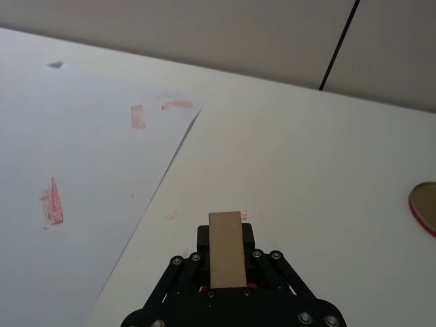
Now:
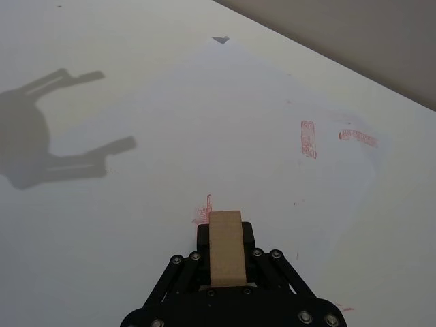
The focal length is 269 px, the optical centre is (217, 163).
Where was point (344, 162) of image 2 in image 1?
[167, 124]
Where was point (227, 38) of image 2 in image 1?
[61, 62]
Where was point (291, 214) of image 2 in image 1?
[126, 170]
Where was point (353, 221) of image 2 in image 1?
[177, 161]
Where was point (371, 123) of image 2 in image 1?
[187, 93]
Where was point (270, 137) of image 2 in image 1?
[105, 124]
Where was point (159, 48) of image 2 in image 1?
out of view
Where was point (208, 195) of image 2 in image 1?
[52, 179]
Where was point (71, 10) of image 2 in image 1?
out of view
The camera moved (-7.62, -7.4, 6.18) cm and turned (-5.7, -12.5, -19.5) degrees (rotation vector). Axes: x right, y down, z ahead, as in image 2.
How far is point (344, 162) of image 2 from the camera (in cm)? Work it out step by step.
In image 1: (167, 124)
Lens distortion: small
Without the rotation = (167, 124) rotated by (5.7, 12.5, 19.5) degrees = (245, 92)
Shift in x = 245 − 344 = -99 px
Pixels from centre = 245 − 217 = 28 px
Depth = (focal length × move right − pixels from centre × move ahead) / shift = (269 × (-7.62) − 28 × 6.18) / (-99) = (-2049.78 − 173.04) / (-99) = -2222.82 / (-99) = 22.5 cm
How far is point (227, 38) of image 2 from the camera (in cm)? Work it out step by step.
In image 1: (61, 62)
Lens distortion: small
Without the rotation = (61, 62) rotated by (5.7, 12.5, 19.5) degrees = (169, 4)
Shift in x = 169 − 227 = -58 px
Pixels from centre = 169 − 217 = -48 px
Depth = (focal length × move right − pixels from centre × move ahead) / shift = (269 × (-7.62) − (-48) × 6.18) / (-58) = (-2049.78 − (-296.64)) / (-58) = -1753.14 / (-58) = 30.2 cm
